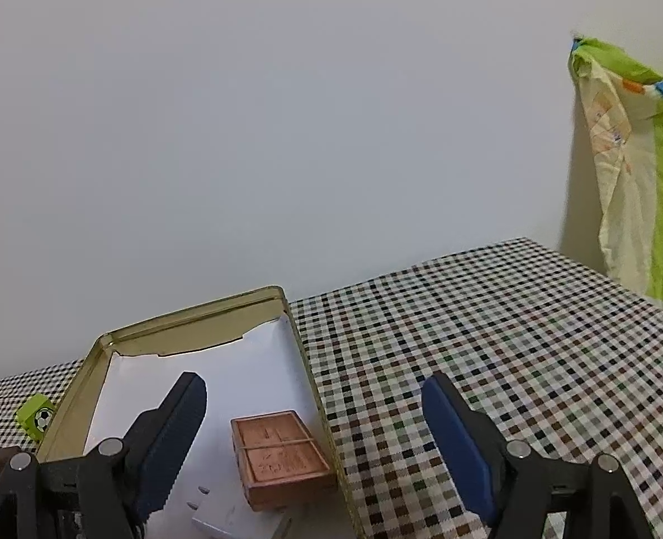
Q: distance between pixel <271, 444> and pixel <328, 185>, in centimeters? Roughly 26.6 centimeters.
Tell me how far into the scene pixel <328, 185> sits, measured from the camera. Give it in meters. Roughly 0.355 meters.
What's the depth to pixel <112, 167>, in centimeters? 29.5 centimeters from the camera.
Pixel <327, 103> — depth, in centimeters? 31.9 centimeters.
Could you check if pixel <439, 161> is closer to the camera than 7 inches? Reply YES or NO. NO
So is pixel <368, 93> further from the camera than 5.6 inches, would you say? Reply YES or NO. YES
